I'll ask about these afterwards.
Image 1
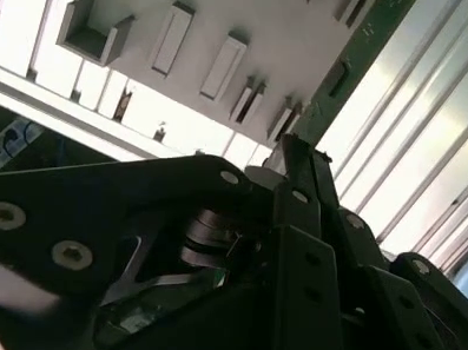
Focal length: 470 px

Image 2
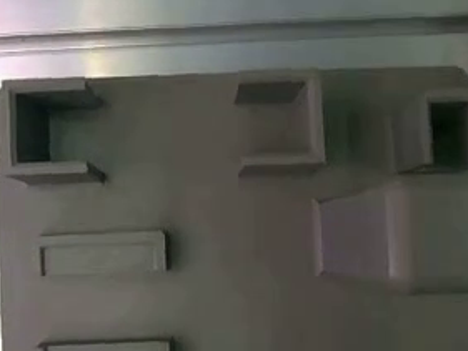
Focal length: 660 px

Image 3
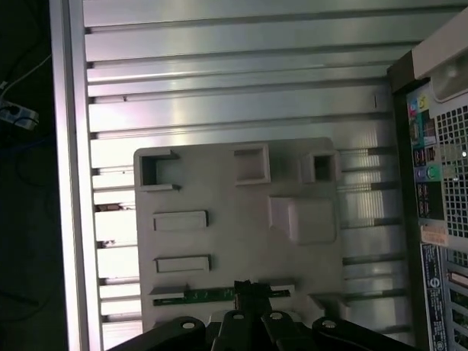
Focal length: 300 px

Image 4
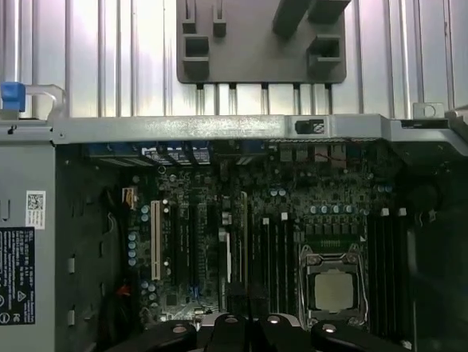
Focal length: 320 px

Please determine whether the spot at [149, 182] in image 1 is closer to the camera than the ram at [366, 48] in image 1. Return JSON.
{"estimate": true}
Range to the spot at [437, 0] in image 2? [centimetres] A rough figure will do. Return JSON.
{"estimate_cm": 32}
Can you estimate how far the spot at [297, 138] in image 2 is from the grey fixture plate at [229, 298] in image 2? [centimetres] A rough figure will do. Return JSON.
{"estimate_cm": 8}
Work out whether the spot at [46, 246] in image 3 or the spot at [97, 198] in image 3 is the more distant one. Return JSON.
{"estimate": "spot at [46, 246] in image 3"}
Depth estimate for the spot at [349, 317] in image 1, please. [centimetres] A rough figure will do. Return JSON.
{"estimate_cm": 10}
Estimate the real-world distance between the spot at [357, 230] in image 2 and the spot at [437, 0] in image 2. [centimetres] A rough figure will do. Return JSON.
{"estimate_cm": 16}
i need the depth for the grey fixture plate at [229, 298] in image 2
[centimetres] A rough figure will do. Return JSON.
{"estimate_cm": 29}
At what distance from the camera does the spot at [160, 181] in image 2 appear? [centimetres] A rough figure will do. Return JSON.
{"estimate_cm": 29}
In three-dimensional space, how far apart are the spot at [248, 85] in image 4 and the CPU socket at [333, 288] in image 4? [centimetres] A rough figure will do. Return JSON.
{"estimate_cm": 26}
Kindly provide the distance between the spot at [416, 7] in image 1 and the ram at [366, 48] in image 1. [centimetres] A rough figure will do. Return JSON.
{"estimate_cm": 22}
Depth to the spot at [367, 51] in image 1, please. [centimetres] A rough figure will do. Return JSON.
{"estimate_cm": 17}
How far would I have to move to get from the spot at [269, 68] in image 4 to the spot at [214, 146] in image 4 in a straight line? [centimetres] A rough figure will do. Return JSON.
{"estimate_cm": 18}
